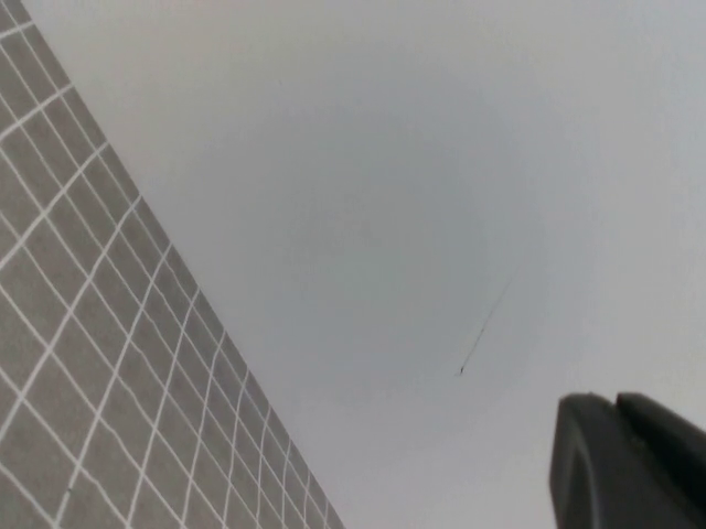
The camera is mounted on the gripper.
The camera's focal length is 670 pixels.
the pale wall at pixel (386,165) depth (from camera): 543 millimetres.
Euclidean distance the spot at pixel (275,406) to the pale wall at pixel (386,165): 271 millimetres.
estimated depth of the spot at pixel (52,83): 470 millimetres.
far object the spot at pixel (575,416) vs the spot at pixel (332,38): The spot at pixel (332,38).
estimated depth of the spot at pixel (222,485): 493 millimetres.
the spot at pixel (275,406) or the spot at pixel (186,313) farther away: The spot at pixel (275,406).
